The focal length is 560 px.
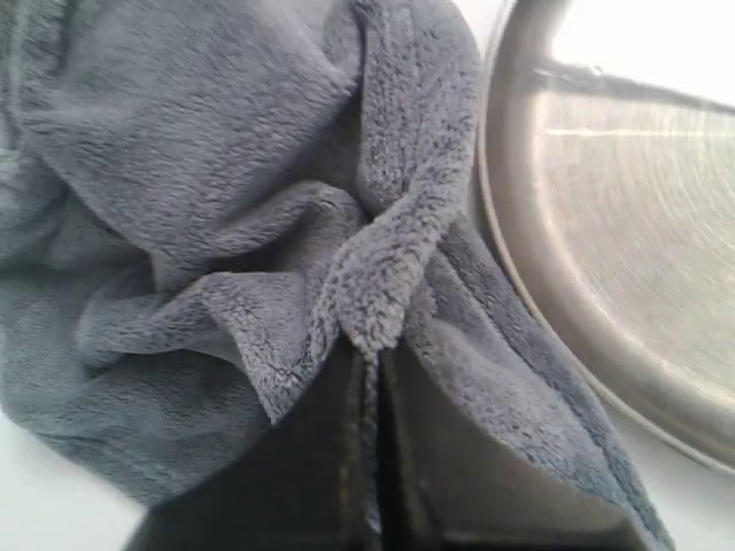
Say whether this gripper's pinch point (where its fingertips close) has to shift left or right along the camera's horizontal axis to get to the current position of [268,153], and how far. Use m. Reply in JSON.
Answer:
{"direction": "left", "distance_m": 0.034}

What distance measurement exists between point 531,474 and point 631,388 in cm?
16.1

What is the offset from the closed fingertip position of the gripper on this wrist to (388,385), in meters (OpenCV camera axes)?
(0.002, -0.010, -0.026)

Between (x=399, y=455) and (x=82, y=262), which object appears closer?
(x=399, y=455)

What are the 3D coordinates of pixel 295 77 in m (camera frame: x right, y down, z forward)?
(-0.022, -0.056, 0.183)

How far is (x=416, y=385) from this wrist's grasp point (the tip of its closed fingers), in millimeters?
29

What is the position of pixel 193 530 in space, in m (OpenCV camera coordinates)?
(-0.015, 0.025, 0.051)

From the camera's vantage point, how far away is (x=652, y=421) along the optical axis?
0.665 feet

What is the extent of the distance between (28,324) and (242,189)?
0.502 ft

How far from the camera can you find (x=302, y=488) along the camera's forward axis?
62 millimetres

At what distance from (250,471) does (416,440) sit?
0.02 meters

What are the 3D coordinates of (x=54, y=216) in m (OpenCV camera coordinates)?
(-0.139, -0.015, 0.255)

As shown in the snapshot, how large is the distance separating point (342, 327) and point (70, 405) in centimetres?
19.8

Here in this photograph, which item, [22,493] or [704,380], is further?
[22,493]

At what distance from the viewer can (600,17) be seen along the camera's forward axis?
0.761 ft

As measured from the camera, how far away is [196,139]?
18.7 centimetres

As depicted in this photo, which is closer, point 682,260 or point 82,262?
point 682,260

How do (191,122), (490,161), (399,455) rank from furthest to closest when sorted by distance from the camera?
(490,161) > (191,122) > (399,455)

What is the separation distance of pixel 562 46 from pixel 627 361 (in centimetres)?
12.8

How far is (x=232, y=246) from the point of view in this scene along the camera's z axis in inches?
7.71

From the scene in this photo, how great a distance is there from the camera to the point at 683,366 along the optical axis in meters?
0.21

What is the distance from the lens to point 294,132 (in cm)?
18.9

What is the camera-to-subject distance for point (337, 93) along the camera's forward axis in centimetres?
18.5

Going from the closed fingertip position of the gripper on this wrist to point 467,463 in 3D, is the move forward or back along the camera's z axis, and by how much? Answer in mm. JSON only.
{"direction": "back", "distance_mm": 50}

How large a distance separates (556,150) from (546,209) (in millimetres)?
25

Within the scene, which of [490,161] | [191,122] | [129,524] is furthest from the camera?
[129,524]

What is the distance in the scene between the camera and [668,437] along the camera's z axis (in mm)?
201
